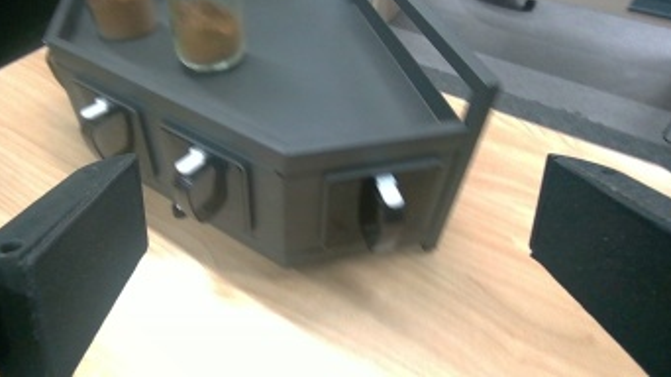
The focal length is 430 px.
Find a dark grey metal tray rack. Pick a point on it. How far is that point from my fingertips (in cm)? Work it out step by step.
Where the fingertips would meet: pixel (333, 166), depth: about 11.2 cm
Dark grey metal tray rack: pixel (287, 165), depth: about 27.7 cm
Ahead = object depth - fingertip depth = 27.7 - 11.2 = 16.5 cm
Right of the fingertips: about -1.7 cm
Down from the fingertips: about 0.9 cm
Distance = sqrt(ahead^2 + right^2 + down^2) = sqrt(16.5^2 + (-1.7)^2 + 0.9^2) = 16.6 cm
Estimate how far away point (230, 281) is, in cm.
38.7
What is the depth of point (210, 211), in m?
0.344
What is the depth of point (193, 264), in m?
0.400
